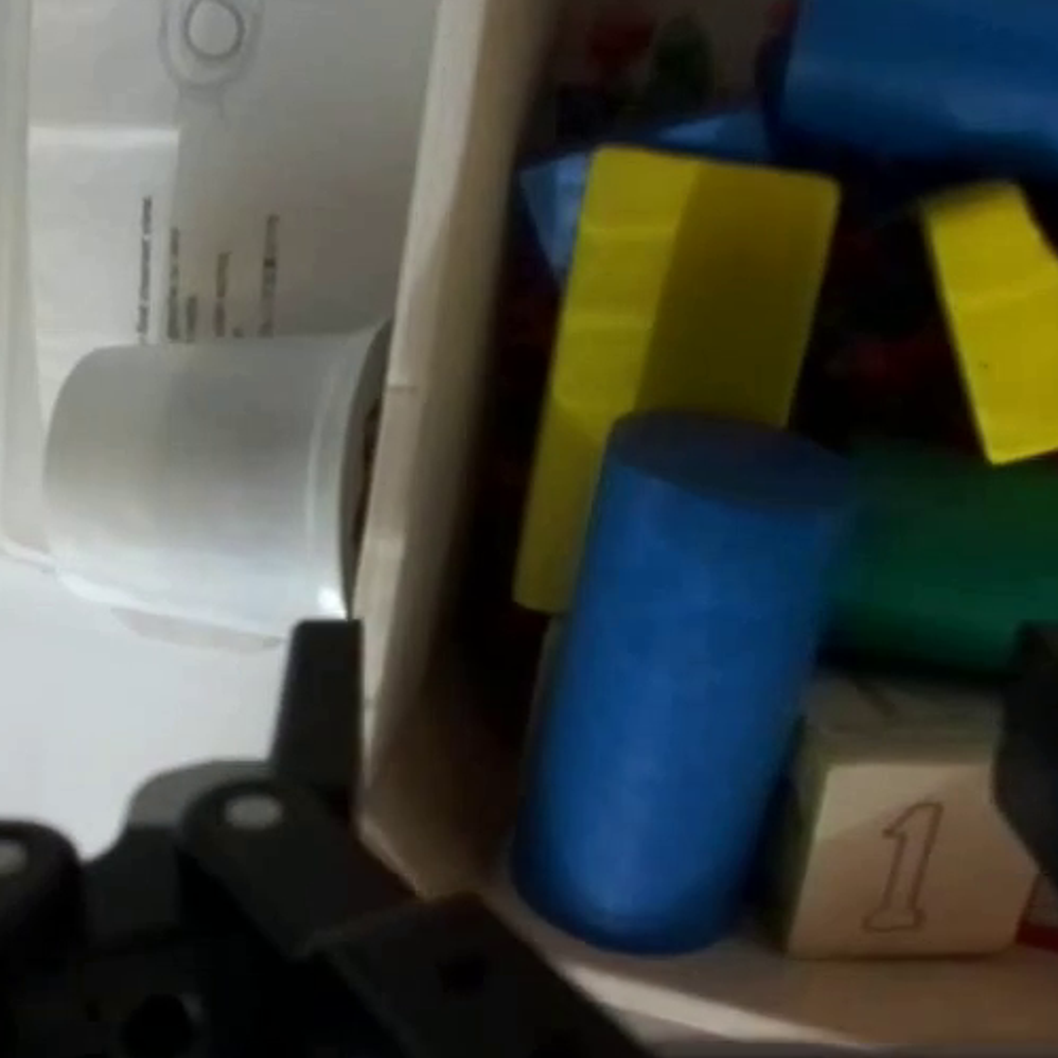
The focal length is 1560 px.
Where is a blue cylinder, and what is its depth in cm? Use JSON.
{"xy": [726, 501], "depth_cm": 16.7}
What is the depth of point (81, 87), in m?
0.226
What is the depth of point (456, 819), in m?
0.201
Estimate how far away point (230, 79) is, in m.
0.221
